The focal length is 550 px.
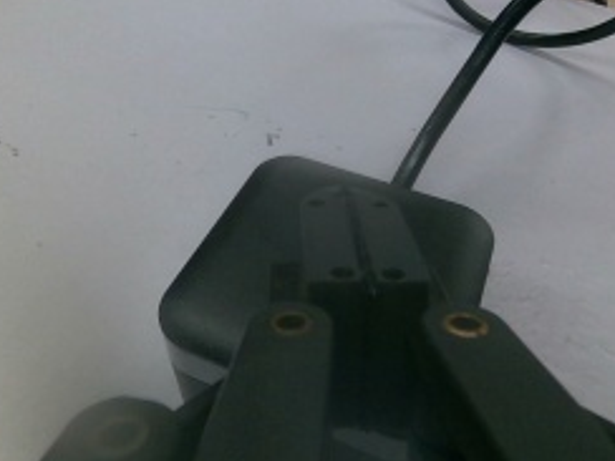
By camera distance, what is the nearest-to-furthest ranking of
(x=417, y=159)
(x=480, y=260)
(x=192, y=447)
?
(x=192, y=447)
(x=480, y=260)
(x=417, y=159)

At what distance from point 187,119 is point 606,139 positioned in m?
0.183

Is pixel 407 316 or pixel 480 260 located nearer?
pixel 407 316

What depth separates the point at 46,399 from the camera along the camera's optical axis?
154mm

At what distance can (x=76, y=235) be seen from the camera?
19.4 centimetres

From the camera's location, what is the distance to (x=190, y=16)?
0.988 ft

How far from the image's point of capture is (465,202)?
0.211 meters

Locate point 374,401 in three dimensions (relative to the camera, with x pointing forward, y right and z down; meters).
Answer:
(0.080, 0.009, 0.024)

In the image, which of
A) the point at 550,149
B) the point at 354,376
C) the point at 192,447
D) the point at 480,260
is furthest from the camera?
the point at 550,149

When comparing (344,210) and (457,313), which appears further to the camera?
(344,210)

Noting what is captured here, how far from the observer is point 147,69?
266 mm

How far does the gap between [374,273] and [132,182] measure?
156 millimetres

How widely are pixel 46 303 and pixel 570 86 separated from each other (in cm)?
24.9

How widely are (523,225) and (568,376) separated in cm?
6.0

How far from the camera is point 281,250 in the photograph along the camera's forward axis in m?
0.107

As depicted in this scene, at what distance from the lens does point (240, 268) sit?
11.5 centimetres

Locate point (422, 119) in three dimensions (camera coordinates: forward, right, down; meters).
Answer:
(0.244, 0.051, -0.050)

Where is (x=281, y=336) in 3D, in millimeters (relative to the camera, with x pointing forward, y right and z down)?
(69, -3, 13)

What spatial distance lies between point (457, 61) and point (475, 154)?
0.239ft

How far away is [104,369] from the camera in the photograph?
161mm

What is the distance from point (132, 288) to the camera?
0.180 meters

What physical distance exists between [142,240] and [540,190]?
0.502 ft

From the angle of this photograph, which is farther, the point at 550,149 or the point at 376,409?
the point at 550,149
